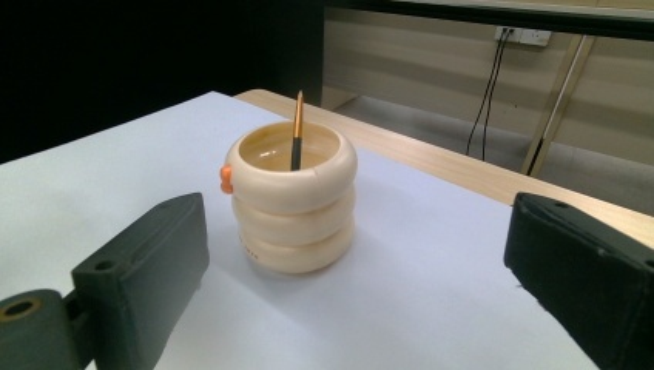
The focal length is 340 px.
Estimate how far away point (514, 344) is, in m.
0.225
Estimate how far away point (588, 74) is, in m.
1.140
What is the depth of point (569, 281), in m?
0.071
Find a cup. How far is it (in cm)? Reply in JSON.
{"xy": [292, 204], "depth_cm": 22.5}
